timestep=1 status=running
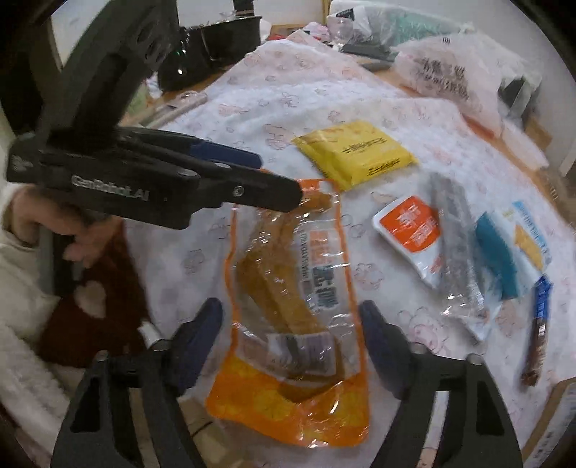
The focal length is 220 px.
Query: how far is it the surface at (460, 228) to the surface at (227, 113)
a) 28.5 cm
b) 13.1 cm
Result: a)
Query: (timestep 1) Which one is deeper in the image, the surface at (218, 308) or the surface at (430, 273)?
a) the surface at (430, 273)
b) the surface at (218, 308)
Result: a)
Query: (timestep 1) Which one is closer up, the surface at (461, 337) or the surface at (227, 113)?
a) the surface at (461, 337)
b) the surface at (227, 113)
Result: a)
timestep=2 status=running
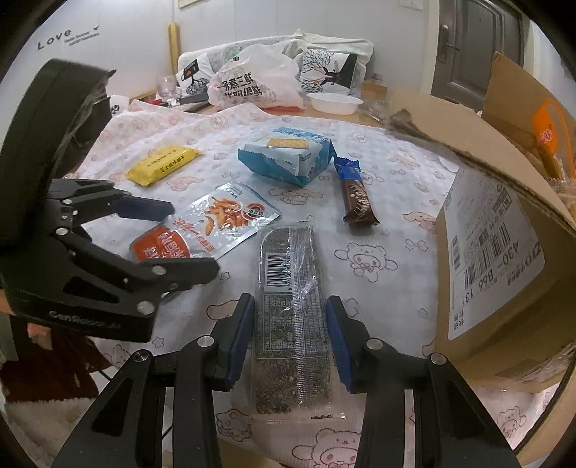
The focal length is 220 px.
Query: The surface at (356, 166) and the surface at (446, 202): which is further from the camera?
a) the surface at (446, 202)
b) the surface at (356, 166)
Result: b)
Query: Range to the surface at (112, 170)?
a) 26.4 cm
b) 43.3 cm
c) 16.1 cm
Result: a)
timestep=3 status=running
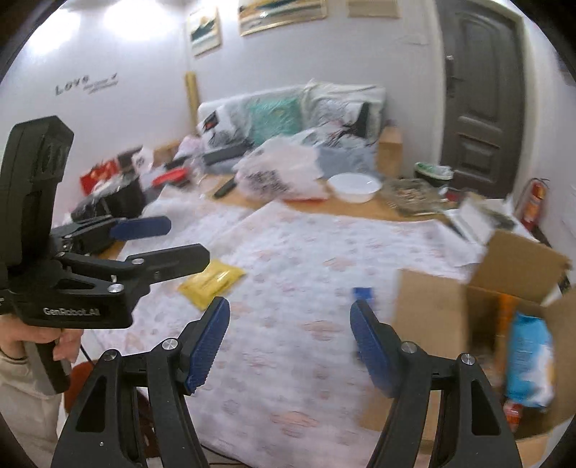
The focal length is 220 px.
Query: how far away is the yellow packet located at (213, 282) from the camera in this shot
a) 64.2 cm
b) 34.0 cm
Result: b)
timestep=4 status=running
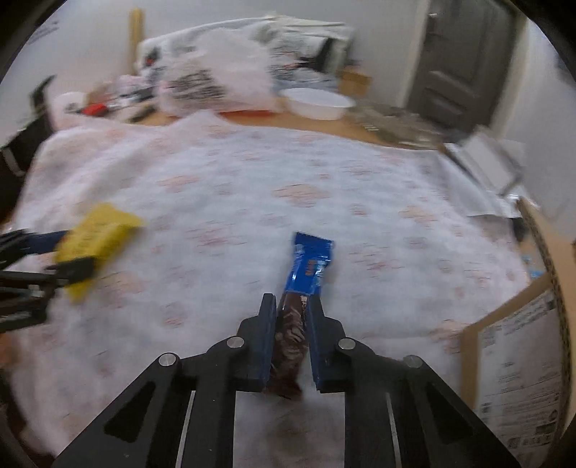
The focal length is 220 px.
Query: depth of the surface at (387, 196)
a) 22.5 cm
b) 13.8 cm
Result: a)
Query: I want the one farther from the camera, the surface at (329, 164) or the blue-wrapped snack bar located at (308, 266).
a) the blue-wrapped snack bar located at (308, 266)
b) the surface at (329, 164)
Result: b)
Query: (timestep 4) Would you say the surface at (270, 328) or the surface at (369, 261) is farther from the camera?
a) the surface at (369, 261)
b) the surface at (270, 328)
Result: a)
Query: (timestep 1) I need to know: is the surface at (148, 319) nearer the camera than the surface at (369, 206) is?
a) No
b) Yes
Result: b)
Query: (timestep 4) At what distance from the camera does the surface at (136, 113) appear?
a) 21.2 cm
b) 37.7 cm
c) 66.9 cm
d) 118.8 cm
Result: b)
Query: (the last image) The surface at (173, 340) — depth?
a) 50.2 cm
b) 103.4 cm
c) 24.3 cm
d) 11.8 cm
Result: d)
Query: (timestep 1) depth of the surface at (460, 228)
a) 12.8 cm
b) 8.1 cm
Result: a)
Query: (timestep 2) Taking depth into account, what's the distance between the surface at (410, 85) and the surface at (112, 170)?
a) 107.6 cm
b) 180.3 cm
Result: b)
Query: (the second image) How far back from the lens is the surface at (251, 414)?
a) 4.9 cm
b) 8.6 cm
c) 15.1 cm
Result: b)
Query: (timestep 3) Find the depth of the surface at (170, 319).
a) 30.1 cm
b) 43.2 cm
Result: a)
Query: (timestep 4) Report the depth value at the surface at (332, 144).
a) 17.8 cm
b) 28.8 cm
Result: b)
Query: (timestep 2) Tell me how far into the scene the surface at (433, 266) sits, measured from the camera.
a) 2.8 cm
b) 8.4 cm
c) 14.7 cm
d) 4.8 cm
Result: c)
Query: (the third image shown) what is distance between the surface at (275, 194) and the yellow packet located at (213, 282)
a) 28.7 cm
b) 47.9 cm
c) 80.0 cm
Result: a)
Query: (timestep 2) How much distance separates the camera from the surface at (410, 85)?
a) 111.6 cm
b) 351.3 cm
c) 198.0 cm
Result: a)
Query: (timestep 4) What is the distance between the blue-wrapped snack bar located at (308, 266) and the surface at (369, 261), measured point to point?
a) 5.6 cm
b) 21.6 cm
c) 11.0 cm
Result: a)
